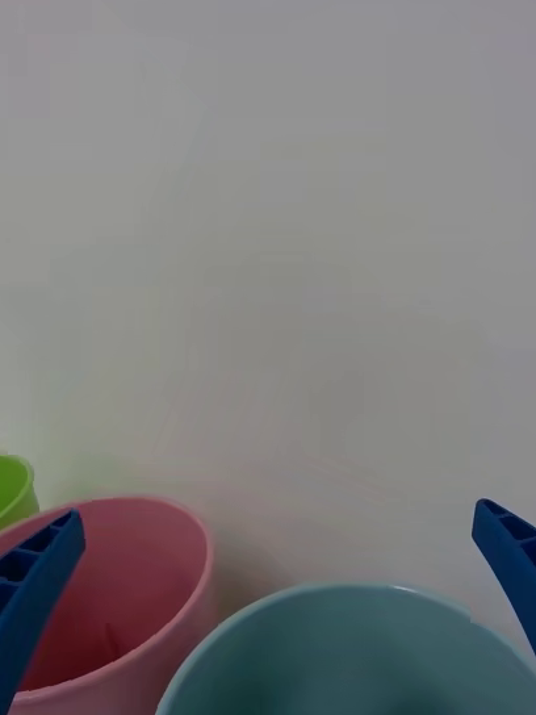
(1) Could you figure out which of the surface at <225, 175> and the surface at <19, 479> is farther away?
Solution: surface at <19, 479>
(2) Which is nearest the camera out of the surface at <511, 649> and the surface at <384, 504>?
Solution: surface at <511, 649>
(3) Would you say the surface at <405, 243> sits under 14 centimetres away from the camera?
Solution: No
